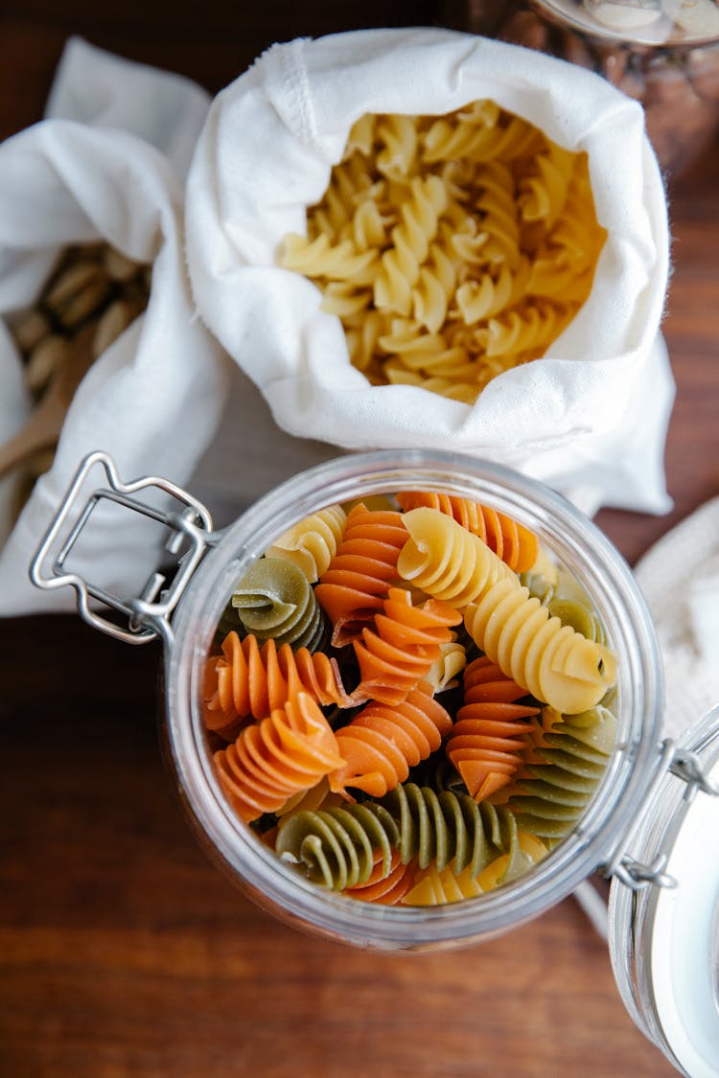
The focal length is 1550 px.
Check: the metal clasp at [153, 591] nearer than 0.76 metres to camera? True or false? True.
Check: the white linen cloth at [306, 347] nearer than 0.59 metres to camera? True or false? True.
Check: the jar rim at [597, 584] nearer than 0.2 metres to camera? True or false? False.
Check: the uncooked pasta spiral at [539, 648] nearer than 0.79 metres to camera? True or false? True.
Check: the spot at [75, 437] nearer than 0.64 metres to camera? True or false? True.
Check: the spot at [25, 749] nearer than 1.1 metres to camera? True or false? True.
